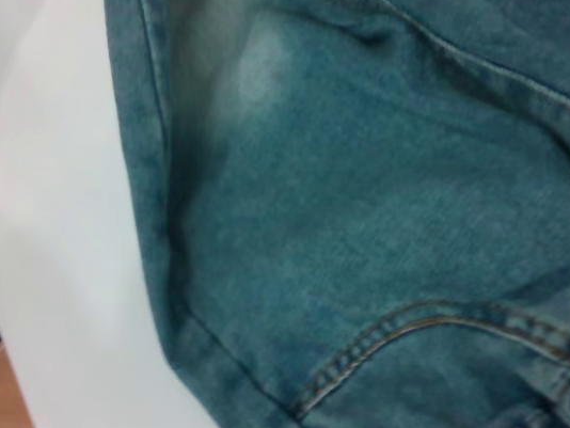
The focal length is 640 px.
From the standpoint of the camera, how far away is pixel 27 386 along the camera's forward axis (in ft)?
1.126

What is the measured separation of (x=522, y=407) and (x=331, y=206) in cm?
11.3

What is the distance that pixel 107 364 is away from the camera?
323 mm

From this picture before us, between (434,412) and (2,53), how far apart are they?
0.399m

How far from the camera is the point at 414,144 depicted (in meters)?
0.279

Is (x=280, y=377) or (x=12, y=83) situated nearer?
(x=280, y=377)

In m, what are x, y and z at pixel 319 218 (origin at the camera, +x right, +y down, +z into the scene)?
(0.015, 0.002, 0.287)

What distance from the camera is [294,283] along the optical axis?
0.279m

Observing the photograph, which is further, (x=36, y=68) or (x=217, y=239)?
(x=36, y=68)

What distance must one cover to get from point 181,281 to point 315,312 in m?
0.079

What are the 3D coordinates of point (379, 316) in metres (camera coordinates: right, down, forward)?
(0.038, 0.041, 0.260)

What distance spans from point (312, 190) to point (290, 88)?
57 millimetres

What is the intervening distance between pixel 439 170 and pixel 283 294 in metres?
0.085

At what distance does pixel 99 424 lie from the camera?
312 millimetres

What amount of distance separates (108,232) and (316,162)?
127 millimetres

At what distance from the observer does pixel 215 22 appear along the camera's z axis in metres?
0.352

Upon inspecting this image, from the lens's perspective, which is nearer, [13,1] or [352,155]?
[352,155]

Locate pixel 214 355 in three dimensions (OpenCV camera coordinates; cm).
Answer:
(-3.2, 6.4, 29.6)

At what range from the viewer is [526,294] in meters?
0.237

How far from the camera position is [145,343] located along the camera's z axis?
1.038 ft

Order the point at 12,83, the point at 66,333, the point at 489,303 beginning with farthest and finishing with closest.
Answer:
the point at 12,83 > the point at 66,333 > the point at 489,303

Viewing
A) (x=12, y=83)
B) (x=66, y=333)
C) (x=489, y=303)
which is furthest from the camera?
(x=12, y=83)

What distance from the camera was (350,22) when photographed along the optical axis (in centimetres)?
31.2
